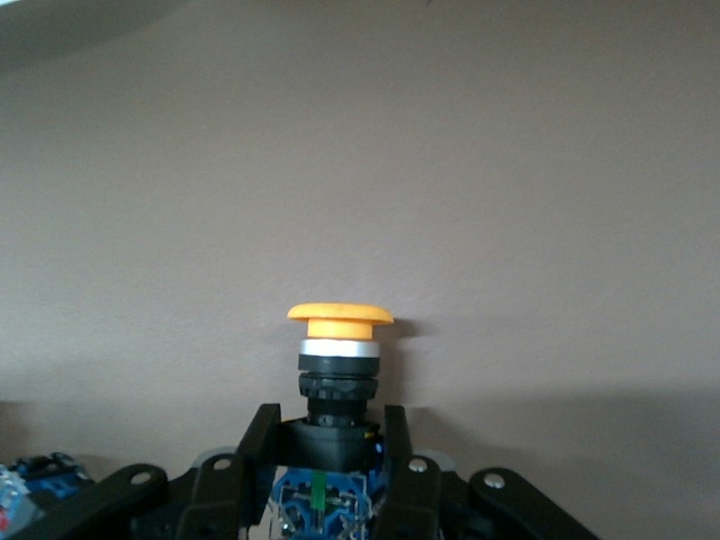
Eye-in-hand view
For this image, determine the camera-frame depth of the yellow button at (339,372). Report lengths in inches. 5.6 in
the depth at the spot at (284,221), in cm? 20.3 cm
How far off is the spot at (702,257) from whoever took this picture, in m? 0.155 m
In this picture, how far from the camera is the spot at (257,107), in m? 0.220 m
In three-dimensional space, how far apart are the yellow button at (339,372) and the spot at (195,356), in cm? 9.1 cm
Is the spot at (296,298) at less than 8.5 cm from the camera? No
